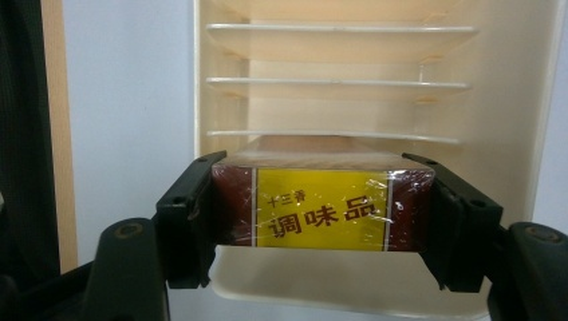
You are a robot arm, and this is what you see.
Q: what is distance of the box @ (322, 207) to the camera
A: About 0.067 meters from the camera.
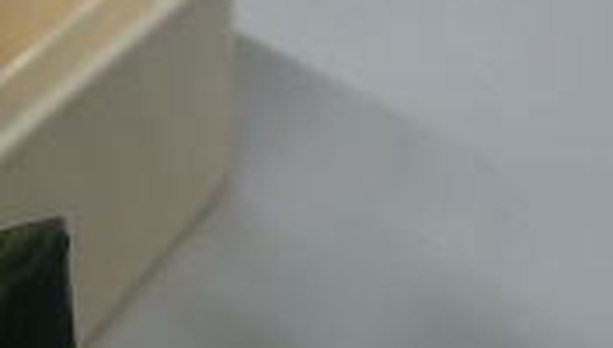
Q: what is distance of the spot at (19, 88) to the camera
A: About 0.177 meters from the camera.
